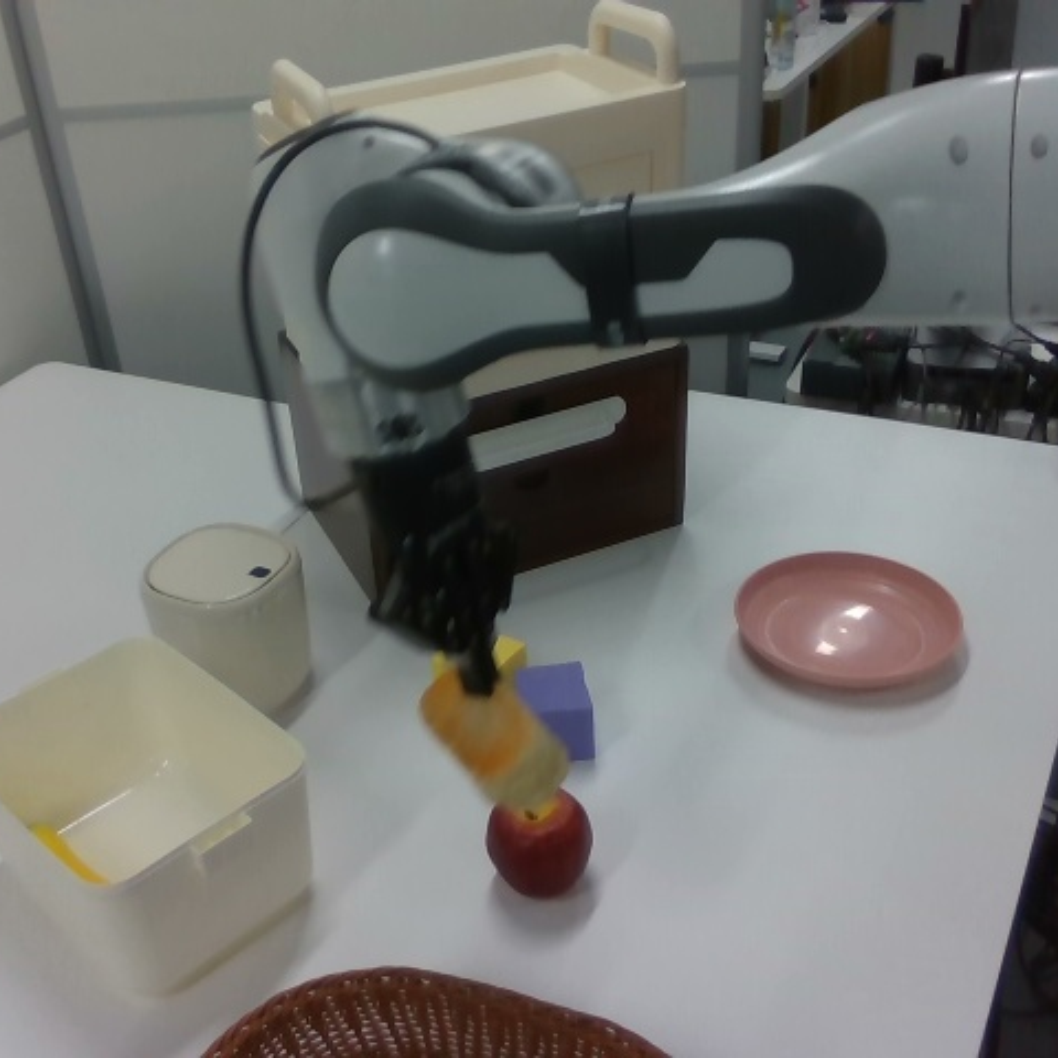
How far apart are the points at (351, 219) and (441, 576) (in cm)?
25.8
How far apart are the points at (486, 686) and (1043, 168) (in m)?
0.443
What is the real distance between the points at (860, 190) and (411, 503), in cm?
31.4
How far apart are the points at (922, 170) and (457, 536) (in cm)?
35.6
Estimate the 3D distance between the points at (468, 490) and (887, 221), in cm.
30.0
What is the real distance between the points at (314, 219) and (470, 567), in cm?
23.6
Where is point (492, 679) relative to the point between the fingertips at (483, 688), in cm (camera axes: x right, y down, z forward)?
0.5, -0.6, -0.6
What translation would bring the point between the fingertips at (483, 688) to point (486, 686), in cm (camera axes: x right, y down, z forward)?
0.1, -0.3, -1.4
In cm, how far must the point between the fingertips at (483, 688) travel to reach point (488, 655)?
2.7
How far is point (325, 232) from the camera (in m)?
0.638
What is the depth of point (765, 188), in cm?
57.1
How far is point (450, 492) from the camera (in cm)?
78.2
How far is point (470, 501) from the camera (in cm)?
79.2
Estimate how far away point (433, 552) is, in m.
0.808
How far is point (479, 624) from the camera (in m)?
0.843
